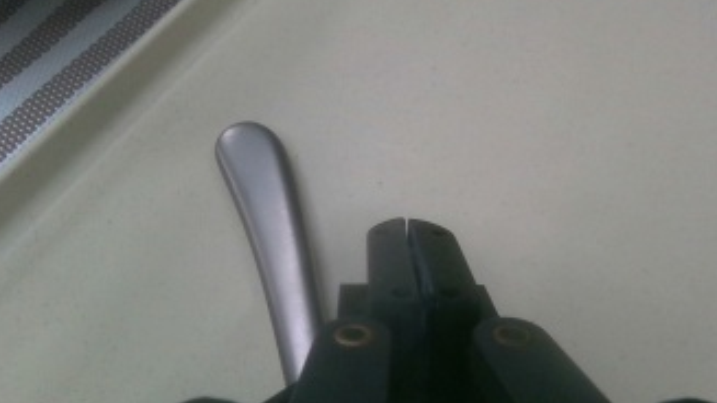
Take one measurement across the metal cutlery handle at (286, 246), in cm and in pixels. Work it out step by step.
Physical size ~ 1.4 cm
Opposite edges: (256, 256), (306, 240)
Size in pixels = sqrt((306 - 256)**2 + (256 - 240)**2) = 52 px
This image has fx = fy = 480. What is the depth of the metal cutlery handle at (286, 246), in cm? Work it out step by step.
Distance from the camera = focal length * physical size / size in pixels = 480 * 1.4 / 52 = 12.9 cm
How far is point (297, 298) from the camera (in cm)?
12.1
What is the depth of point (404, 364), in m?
0.077
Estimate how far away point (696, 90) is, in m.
0.141
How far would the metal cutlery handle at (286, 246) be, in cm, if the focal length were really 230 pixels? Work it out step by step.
Distance from the camera = focal length * physical size / size in pixels = 230 * 1.4 / 52 = 6.2 cm
